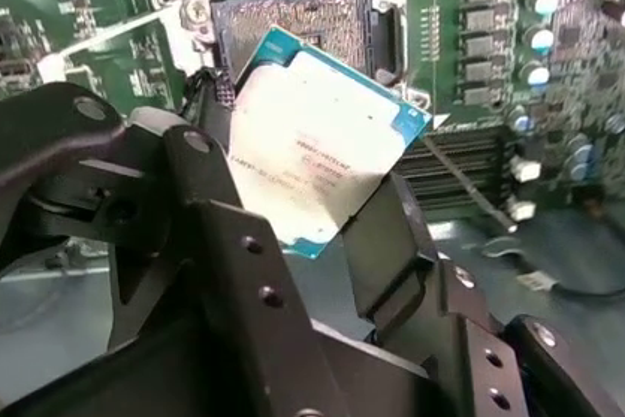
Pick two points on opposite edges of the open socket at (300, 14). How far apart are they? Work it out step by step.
Actual size ~ 9.1 cm
Opposite edges: (160, 14), (407, 14)
Apparent size = 407 - 160 = 247 px
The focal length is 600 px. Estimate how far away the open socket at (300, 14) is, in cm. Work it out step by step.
Distance from the camera = focal length * actual size / apparent size = 600 * 9.1 / 247 = 22.1 cm
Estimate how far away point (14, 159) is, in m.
0.086
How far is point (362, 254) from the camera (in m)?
0.153
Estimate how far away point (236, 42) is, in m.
0.229
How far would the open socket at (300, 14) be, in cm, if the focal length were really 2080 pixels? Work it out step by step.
Distance from the camera = focal length * actual size / apparent size = 2080 * 9.1 / 247 = 76.6 cm
